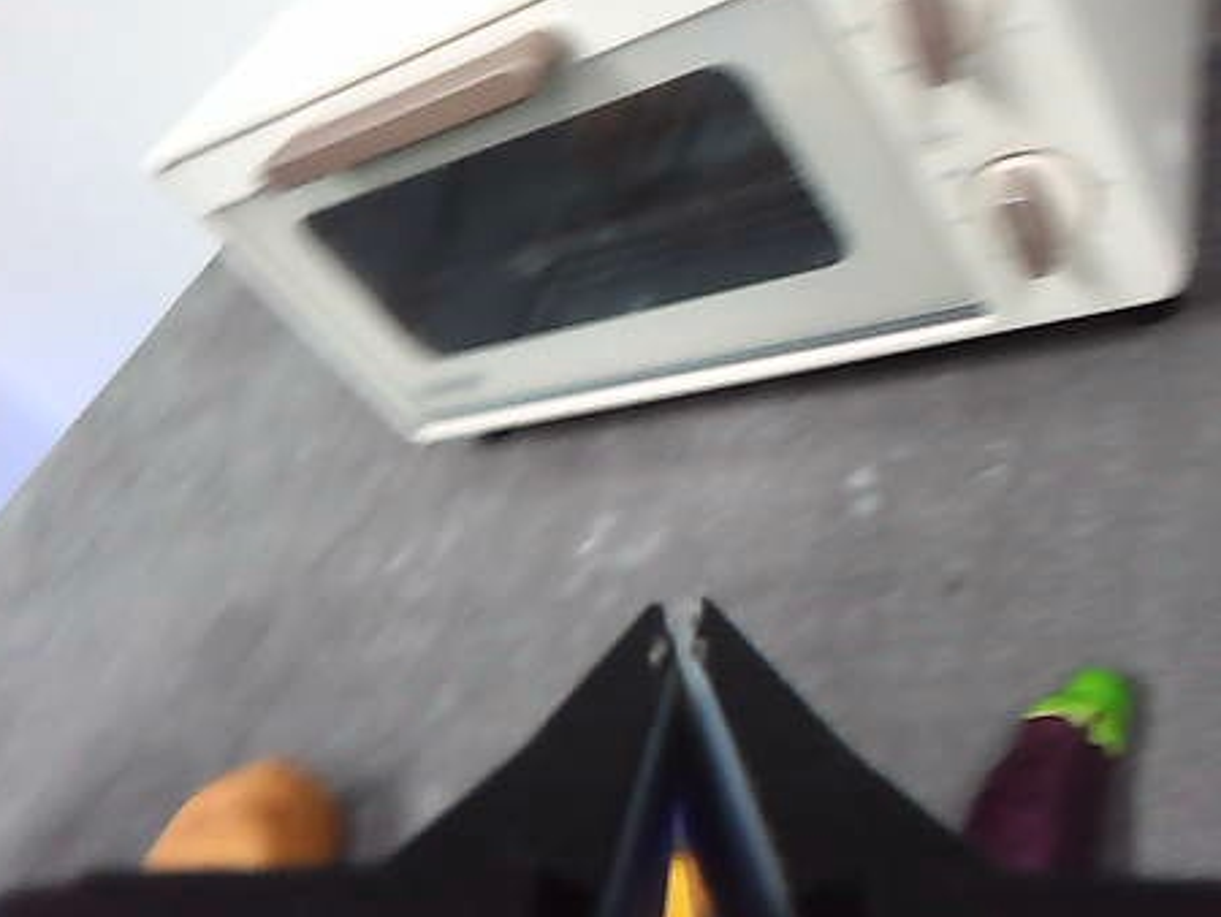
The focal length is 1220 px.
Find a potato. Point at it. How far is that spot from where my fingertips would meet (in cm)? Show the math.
Where the fingertips would meet: pixel (680, 633), depth ≈ 13.4 cm
Potato: pixel (248, 817), depth ≈ 41.6 cm
Ahead = object depth − fingertip depth = 41.6 − 13.4 = 28.2 cm
Right of the fingertips ≈ -14.7 cm
Down from the fingertips ≈ 11.7 cm
Distance = √(ahead² + right² + down²) = √(28.2² + (-14.7)² + 11.7²) = 33.9 cm
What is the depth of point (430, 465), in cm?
62.0
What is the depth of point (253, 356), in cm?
84.7
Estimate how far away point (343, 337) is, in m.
0.554
